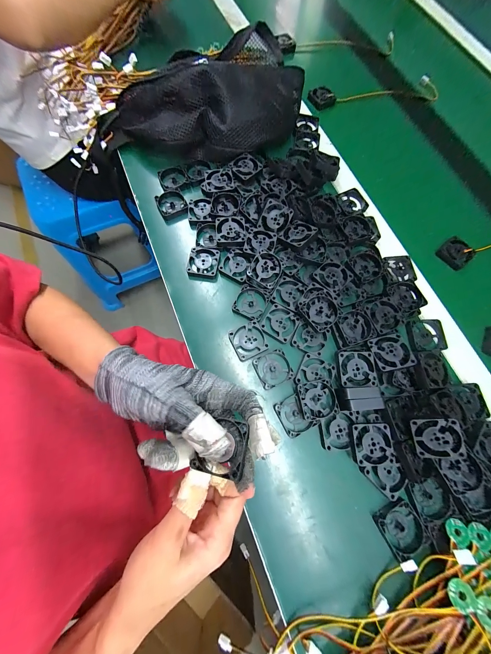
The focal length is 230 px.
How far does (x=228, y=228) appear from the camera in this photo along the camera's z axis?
31.9 cm

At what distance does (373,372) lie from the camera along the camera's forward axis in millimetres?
273

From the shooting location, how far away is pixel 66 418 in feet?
0.68

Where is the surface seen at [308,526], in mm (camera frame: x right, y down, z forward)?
(66, 208, 249)

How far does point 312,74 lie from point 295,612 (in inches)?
34.70

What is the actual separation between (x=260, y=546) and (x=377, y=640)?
0.12 meters

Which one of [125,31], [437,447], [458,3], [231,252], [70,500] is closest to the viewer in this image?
[70,500]

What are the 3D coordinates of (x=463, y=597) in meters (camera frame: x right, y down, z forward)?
(0.188, 0.234, 0.209)

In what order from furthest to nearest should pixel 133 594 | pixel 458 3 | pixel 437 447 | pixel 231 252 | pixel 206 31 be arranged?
pixel 458 3, pixel 206 31, pixel 231 252, pixel 437 447, pixel 133 594

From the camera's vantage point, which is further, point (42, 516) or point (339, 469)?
point (339, 469)

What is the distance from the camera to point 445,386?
26.7 centimetres

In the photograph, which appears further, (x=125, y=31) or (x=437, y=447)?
(x=125, y=31)

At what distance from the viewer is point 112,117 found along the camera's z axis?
1.189 ft

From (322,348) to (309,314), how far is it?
0.147 feet

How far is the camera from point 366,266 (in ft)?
1.05

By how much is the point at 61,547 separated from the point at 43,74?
690 mm

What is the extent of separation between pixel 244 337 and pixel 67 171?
2.025 ft

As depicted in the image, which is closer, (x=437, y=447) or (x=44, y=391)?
(x=44, y=391)

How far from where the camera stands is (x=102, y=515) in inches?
8.32

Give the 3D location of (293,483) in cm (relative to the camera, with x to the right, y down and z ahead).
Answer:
(5.4, 17.2, 26.2)

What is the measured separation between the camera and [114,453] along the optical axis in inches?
9.56

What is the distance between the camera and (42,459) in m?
0.18

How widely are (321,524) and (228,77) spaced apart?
56.5cm
